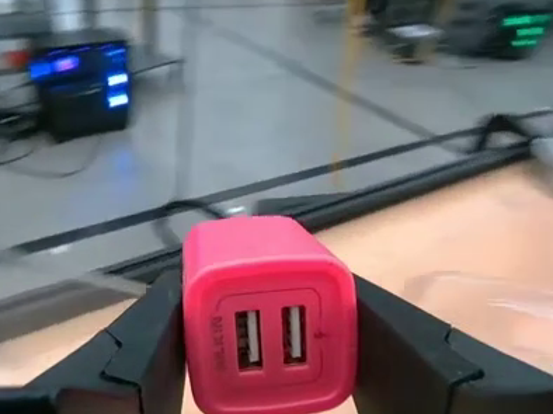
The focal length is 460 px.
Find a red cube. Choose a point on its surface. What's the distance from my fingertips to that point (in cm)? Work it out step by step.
Where the fingertips would meet: at (259, 288), depth ≈ 11.0 cm
Red cube: at (265, 317), depth ≈ 8.4 cm
Forward = object depth - fingertip depth = 8.4 - 11.0 = -2.6 cm
Right of the fingertips ≈ -0.1 cm
Down from the fingertips ≈ 0.1 cm
Distance = √(forward² + right² + down²) = √((-2.6)² + (-0.1)² + 0.1²) = 2.6 cm
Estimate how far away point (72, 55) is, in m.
2.10
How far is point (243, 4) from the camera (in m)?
5.12
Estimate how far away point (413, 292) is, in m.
0.36
